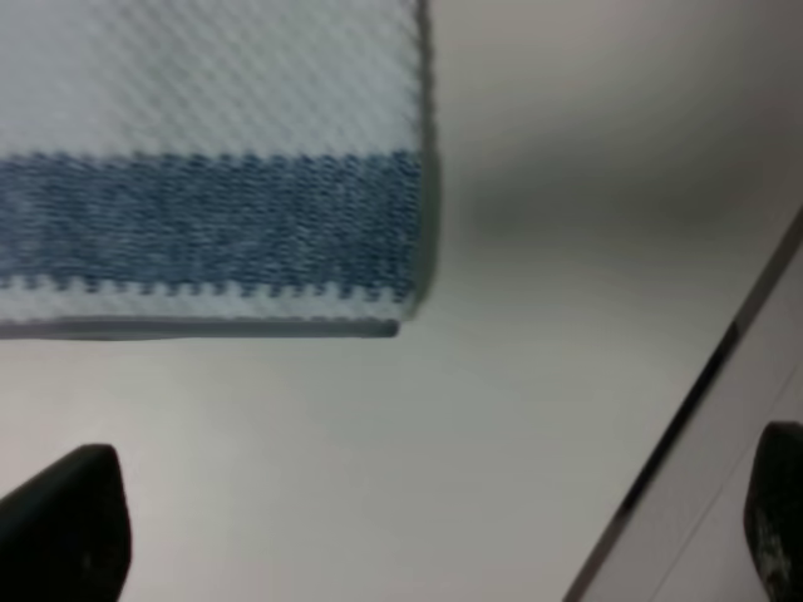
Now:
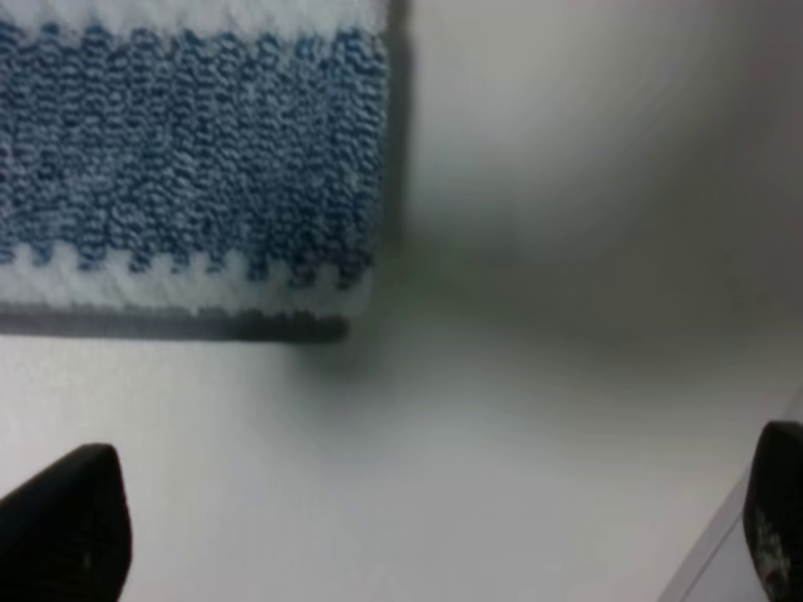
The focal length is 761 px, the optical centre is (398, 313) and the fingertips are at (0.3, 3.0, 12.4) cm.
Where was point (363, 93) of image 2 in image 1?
[408, 187]
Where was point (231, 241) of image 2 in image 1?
[329, 276]
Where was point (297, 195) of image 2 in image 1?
[369, 247]
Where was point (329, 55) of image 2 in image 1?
[387, 166]
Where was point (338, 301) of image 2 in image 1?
[393, 310]
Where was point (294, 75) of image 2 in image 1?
[366, 178]
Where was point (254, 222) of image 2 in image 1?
[342, 265]
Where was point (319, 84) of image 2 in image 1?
[381, 183]
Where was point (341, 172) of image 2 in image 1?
[395, 233]
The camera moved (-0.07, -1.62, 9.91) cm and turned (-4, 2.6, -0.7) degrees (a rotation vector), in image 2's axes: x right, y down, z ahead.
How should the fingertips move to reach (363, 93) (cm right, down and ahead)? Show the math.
In image 1: (408, 187)
Lens distortion: small
Corrected for the turn = (408, 187) rotated by (4, -2.6, 0.7) degrees = (375, 132)
Parallax in y = 132 - 93 = 39 px
Pixels from centre = 132 - 313 = -181 px
Depth = (focal length × move down - pixels from centre × move ahead) / parallax = (761 × (-1.62) - (-181) × 9.91) / 39 = (-1232.82 - (-1793.71)) / 39 = 560.89 / 39 = 14.4 cm
Right of the camera = (x - centre x) × depth / focal length = (363 - 398) × 14.4 / 761 = -0.7 cm
Down from the camera = (y - centre y) × depth / focal length = (93 - 313) × 14.4 / 761 = -4.2 cm
From the fingertips = (right, down, depth) - fingertips = (-0.7, -4.2, 14.4) - (0.3, 3.0, 12.4) = (-1.0, -7.2, 2.0) cm
Between the fingers? no
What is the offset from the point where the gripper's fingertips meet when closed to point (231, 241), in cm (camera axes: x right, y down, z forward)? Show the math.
In image 1: (329, 276)
Lens distortion: small
Corrected for the turn = (329, 276) rotated by (4, -2.6, 0.7) degrees = (294, 221)
Parallax in x = 294 - 231 = 63 px
Pixels from centre = 294 - 398 = -104 px
Depth = (focal length × move right - pixels from centre × move ahead) / parallax = (761 × (-0.07) - (-104) × 9.91) / 63 = (-53.27 - (-1030.64)) / 63 = 977.37 / 63 = 15.5 cm
Right of the camera = (x - centre x) × depth / focal length = (231 - 398) × 15.5 / 761 = -3.4 cm
Down from the camera = (y - centre y) × depth / focal length = (241 - 313) × 15.5 / 761 = -1.5 cm
From the fingertips = (right, down, depth) - fingertips = (-3.4, -1.5, 15.5) - (0.3, 3.0, 12.4) = (-3.7, -4.5, 3.1) cm
Between the fingers? no
